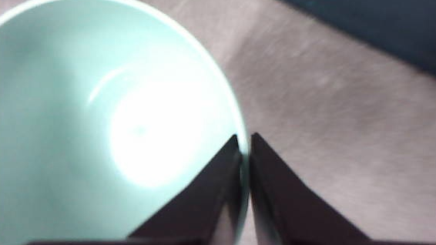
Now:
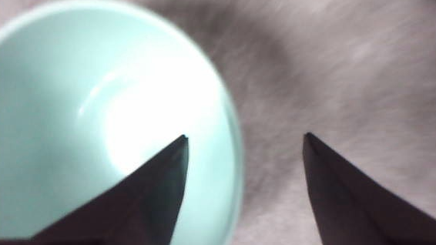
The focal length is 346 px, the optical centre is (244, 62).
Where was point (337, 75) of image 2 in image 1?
[308, 96]
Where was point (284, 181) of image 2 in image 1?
hidden
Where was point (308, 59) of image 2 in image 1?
[289, 86]
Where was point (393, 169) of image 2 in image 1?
[345, 158]
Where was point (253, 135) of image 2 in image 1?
hidden
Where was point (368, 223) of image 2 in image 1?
on the gripper
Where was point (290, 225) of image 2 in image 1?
hidden
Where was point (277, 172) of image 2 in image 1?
hidden
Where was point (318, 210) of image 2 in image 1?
on the gripper
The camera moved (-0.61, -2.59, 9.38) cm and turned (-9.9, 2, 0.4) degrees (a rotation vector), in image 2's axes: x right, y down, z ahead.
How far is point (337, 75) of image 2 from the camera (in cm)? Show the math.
Match in image 1: (308, 96)
Lens distortion: small
Without the rotation = (308, 96) rotated by (9.9, -2, -0.4) degrees = (295, 36)
Shift in x = 295 - 337 = -42 px
Pixels from centre = 295 - 244 = 51 px
Depth = (focal length × move right - pixels from centre × move ahead) / shift = (346 × (-0.61) - 51 × 9.38) / (-42) = (-211.06 - 478.38) / (-42) = -689.44 / (-42) = 16.4 cm
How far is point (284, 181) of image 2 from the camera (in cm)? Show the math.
Match in image 1: hidden, so can't triangulate
Estimated depth ≈ 16.8 cm
